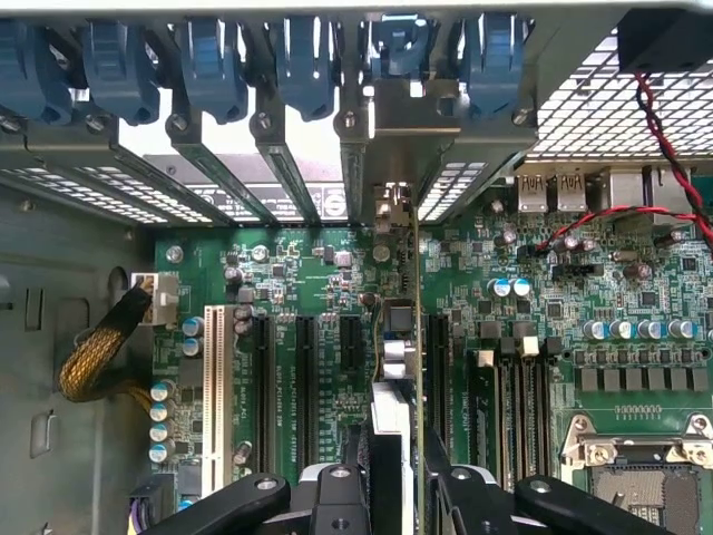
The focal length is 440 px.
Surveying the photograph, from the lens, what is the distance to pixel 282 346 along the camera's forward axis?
0.688 ft

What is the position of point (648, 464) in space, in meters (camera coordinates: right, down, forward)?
(0.137, 0.089, 0.202)

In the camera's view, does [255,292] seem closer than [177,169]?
No

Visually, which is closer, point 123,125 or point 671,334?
point 123,125

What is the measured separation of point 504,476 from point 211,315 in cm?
15.4

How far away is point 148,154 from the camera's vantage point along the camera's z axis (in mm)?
117

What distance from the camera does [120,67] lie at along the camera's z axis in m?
0.091

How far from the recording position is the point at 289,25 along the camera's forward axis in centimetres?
8.8

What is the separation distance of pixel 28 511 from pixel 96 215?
107 millimetres

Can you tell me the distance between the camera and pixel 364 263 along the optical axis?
0.698ft

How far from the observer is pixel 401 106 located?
0.338 ft

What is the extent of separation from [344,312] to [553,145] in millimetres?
114

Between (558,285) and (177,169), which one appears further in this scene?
(558,285)

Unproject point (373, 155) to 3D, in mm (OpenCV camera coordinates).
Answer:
(5, -31, 116)

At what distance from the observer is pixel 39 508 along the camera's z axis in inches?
5.79

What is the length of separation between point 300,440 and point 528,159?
161mm

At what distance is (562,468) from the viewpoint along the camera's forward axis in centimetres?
20.3
